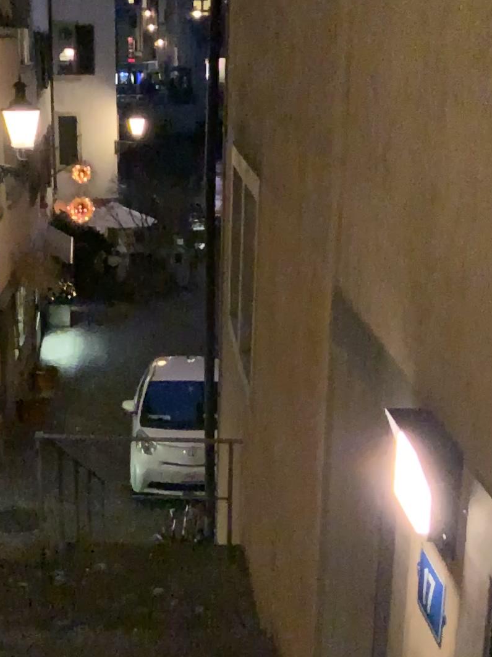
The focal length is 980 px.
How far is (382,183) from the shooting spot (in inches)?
114

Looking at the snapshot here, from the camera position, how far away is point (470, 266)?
207 cm

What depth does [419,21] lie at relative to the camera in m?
2.49

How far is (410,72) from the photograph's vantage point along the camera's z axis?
2.59 m

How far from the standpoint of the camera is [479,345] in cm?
203

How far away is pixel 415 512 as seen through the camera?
2.36 m

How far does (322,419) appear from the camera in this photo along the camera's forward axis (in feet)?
12.7

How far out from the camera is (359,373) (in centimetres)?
329

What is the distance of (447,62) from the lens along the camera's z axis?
2252 millimetres
